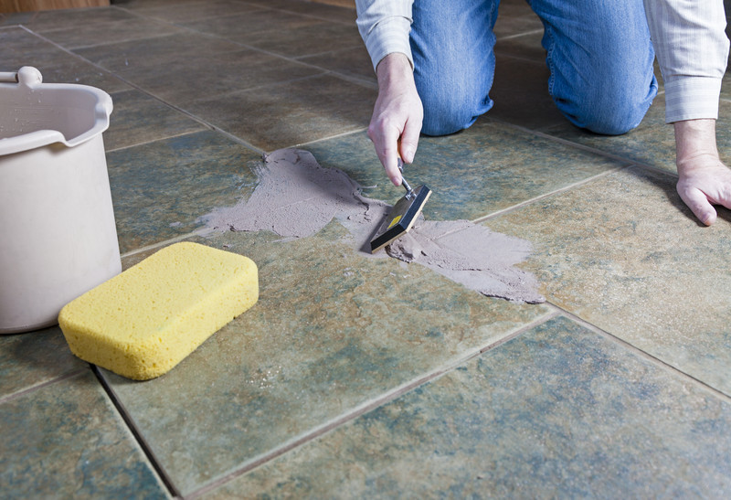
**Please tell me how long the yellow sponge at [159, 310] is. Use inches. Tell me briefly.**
8.4 inches or so.

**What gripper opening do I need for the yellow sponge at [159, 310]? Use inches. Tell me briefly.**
Best guess: 4.4 inches.

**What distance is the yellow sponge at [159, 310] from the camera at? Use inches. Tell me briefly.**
Around 39.8 inches.

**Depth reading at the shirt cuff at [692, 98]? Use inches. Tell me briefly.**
Depth: 50.7 inches.

